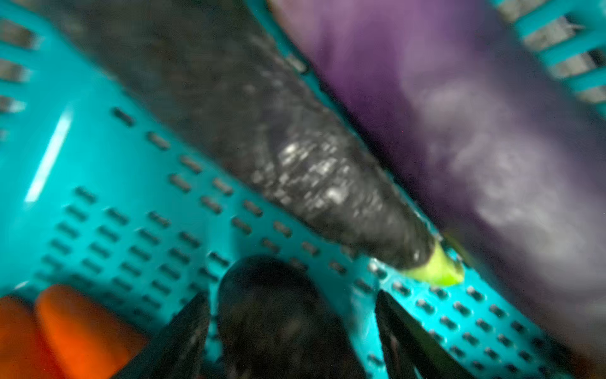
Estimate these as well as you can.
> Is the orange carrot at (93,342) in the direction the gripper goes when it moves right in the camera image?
No.
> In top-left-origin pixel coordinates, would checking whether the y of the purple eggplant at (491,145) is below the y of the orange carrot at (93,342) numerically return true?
Yes.
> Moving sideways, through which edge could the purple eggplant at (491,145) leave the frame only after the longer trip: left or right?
Left.
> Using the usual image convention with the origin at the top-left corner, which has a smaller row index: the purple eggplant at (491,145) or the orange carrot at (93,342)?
The purple eggplant.
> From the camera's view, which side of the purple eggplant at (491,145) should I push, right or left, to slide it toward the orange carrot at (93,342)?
Right.
